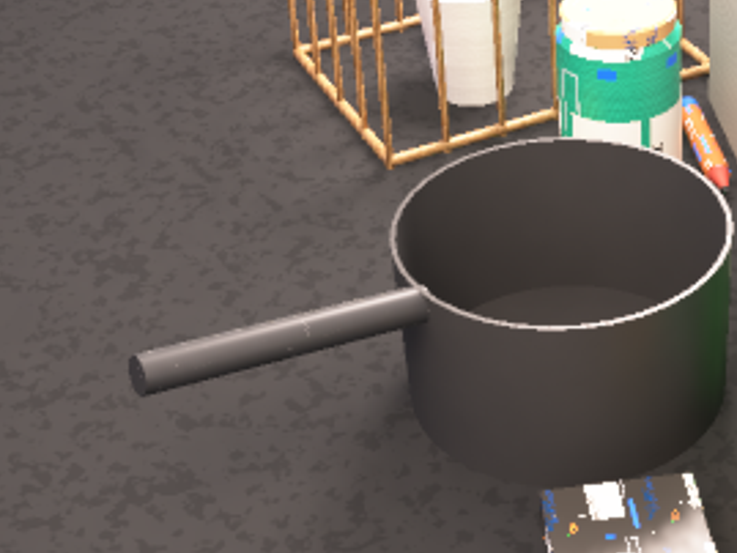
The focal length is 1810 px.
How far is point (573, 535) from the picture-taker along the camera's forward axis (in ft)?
3.161

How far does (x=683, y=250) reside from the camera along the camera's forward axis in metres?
1.122

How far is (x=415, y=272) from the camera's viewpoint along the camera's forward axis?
1.112 meters

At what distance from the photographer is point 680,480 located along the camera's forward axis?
0.989 meters

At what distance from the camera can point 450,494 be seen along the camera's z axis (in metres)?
1.043

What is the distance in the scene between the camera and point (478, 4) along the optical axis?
52.62 inches

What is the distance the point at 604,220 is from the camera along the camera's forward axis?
115.4 cm

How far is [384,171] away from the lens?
1335 millimetres
